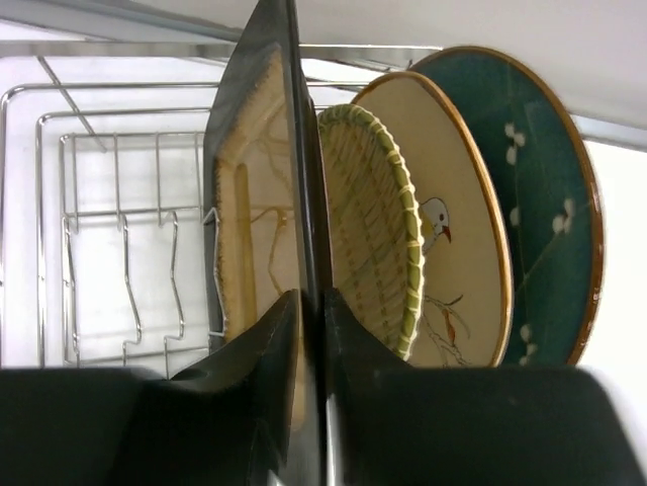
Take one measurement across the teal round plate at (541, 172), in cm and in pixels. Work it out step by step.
Actual size: about 14.5 cm
Edge pixels: (479, 48), (578, 359)
Size in pixels = sqrt((578 - 479)^2 + (359 - 48)^2) = 326 px
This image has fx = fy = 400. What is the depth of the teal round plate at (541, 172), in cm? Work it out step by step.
Depth = focal length * actual size / size in pixels = 400 * 14.5 / 326 = 17.8 cm
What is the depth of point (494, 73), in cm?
18.3
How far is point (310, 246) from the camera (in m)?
0.13
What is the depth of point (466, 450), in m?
0.03
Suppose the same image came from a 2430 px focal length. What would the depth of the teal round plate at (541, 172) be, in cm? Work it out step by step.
Depth = focal length * actual size / size in pixels = 2430 * 14.5 / 326 = 108.1 cm
